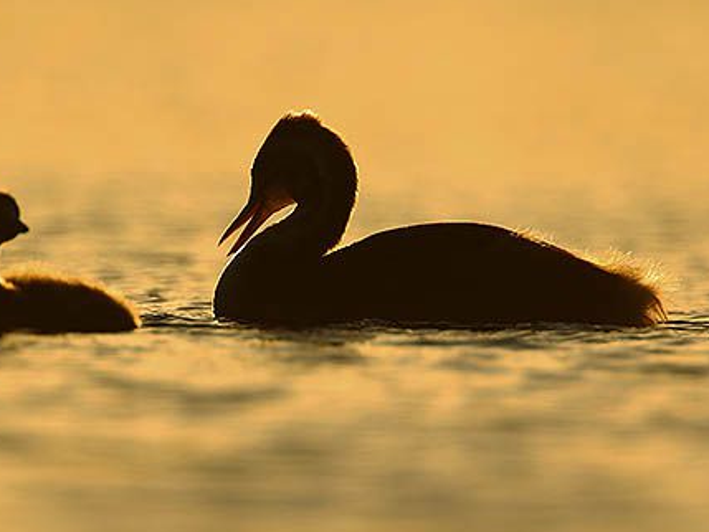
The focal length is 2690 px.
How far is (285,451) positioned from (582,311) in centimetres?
397

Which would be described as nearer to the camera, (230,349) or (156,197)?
(230,349)

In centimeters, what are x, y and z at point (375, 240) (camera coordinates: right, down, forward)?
(11, -13, 1342)

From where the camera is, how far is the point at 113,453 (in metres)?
9.43

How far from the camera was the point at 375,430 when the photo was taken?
32.9 feet

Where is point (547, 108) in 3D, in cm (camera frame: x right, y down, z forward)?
(330, -270, 4608)

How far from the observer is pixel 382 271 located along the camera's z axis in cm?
1320

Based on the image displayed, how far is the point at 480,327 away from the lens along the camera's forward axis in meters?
13.2

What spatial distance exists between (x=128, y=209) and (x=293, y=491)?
17.3m

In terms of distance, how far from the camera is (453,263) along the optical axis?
43.1 feet

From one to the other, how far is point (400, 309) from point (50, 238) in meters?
9.31

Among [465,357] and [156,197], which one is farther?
[156,197]

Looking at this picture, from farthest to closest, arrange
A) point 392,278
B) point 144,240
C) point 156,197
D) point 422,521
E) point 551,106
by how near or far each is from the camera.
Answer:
point 551,106
point 156,197
point 144,240
point 392,278
point 422,521

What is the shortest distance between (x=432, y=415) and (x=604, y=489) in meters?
1.63

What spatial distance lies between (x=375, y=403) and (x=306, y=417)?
477 millimetres

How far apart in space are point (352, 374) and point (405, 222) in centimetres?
1390

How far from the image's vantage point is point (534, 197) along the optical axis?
29.8m

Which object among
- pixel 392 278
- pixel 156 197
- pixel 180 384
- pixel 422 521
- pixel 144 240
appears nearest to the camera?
pixel 422 521

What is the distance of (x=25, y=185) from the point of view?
30.5 meters

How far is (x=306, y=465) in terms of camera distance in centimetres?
922

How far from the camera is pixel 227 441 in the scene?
969 cm

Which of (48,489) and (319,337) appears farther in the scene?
(319,337)

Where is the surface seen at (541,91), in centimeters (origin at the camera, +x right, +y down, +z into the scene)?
(338, -316, 4886)
